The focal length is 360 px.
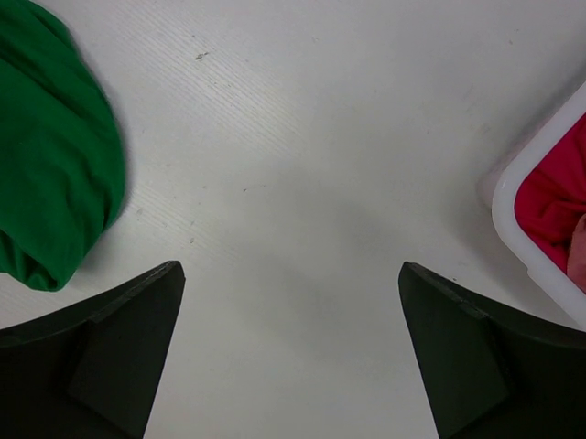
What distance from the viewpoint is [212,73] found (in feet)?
1.002

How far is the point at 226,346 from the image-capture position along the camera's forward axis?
13.77 inches

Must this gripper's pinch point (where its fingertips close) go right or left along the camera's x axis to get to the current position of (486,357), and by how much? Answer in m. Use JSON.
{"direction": "right", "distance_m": 0.045}

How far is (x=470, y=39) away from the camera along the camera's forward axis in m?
0.308

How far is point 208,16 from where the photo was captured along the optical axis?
0.297m

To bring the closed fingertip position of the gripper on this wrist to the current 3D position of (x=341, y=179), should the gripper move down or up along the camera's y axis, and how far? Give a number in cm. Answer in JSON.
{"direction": "up", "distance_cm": 5.5}

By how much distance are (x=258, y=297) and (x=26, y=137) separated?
22.7 centimetres

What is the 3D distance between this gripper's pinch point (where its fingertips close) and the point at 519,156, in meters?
0.177

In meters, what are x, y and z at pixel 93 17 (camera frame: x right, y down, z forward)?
(-0.161, -0.165, 0.293)

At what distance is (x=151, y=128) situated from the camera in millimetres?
311

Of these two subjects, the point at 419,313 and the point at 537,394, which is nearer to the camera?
the point at 537,394

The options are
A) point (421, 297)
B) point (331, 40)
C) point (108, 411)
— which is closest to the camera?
point (108, 411)

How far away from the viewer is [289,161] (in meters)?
0.321

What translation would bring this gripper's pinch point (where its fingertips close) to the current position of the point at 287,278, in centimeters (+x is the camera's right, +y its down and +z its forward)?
(-0.3, 3.6, 19.1)

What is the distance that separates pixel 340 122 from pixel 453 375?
0.830 ft

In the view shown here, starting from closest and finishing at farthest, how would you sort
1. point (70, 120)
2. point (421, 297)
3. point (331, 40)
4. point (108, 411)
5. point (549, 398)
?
1. point (549, 398)
2. point (108, 411)
3. point (421, 297)
4. point (70, 120)
5. point (331, 40)

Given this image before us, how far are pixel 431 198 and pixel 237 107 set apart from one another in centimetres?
19.3

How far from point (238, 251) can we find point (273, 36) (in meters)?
0.189

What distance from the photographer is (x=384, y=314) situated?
0.350m

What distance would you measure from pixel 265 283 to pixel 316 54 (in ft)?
0.688

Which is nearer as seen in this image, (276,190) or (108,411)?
(108,411)

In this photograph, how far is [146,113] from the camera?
0.309 meters

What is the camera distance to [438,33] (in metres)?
0.307

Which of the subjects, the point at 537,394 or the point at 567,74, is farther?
the point at 567,74

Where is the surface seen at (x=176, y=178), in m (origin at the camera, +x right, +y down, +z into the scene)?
(-0.101, -0.035, 0.320)

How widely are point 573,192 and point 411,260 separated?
0.137 metres

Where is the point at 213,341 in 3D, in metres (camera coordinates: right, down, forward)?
(-0.073, 0.120, 0.348)
